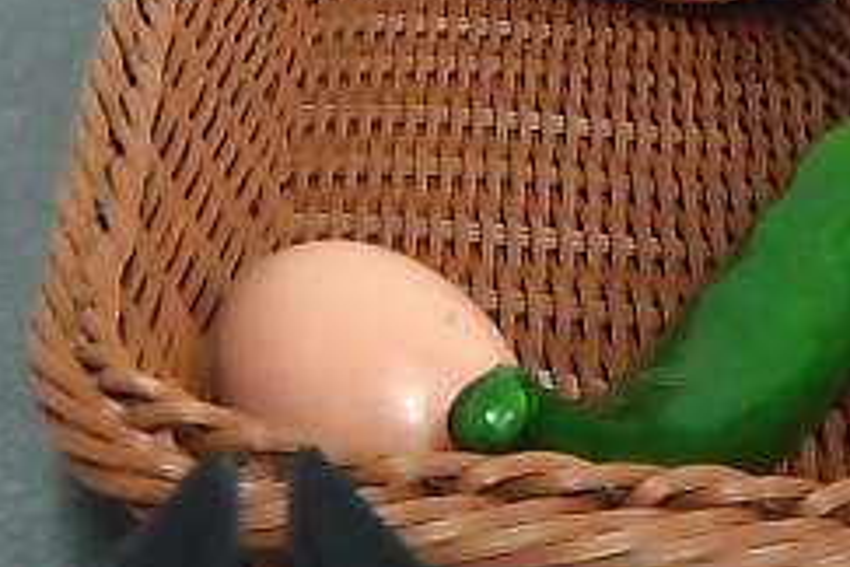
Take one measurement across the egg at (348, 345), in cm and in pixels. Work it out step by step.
Actual size ≈ 4.0 cm
Opposite edges: (230, 293), (457, 393)
Apparent size = sqrt((457 - 230)^2 + (393 - 293)^2) = 248 px
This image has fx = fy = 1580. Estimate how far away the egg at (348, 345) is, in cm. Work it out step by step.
Distance from the camera = focal length * actual size / apparent size = 1580 * 4.0 / 248 = 25.5 cm
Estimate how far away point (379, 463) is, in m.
0.204
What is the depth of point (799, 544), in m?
0.194
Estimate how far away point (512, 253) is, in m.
0.320
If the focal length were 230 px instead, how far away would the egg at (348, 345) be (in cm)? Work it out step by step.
Distance from the camera = focal length * actual size / apparent size = 230 * 4.0 / 248 = 3.7 cm
